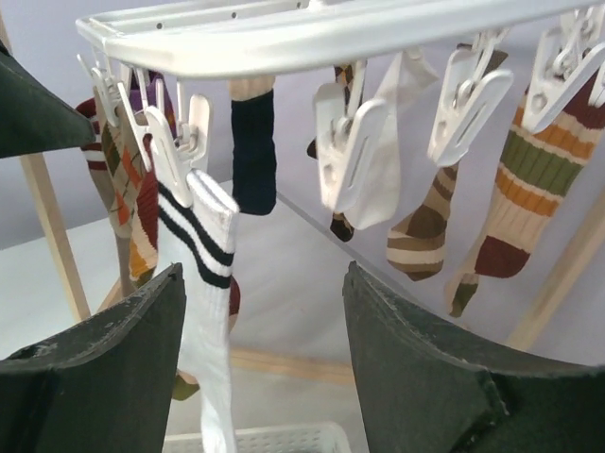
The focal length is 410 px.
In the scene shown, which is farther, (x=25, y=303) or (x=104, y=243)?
(x=104, y=243)

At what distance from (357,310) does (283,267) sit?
0.679 meters

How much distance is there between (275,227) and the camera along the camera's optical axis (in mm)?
903

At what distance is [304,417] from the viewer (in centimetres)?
55.7

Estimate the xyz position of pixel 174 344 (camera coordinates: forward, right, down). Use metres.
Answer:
(0.124, -0.040, 0.037)

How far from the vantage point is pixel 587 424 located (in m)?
0.044

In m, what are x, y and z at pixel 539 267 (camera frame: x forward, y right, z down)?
(0.577, 0.320, 0.056)

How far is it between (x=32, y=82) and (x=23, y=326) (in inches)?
21.76

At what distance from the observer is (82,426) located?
62 mm

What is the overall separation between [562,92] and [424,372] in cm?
24.5

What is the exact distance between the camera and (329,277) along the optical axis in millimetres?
789

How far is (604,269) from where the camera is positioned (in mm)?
517

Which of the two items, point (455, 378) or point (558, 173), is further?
point (558, 173)

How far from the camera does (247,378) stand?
594 mm

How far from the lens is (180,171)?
18.8 centimetres

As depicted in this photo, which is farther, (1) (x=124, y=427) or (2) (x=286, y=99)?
(2) (x=286, y=99)

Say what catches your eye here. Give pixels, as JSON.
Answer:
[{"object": "dark sock", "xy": [253, 150]}]

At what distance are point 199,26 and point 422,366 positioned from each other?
0.935 ft
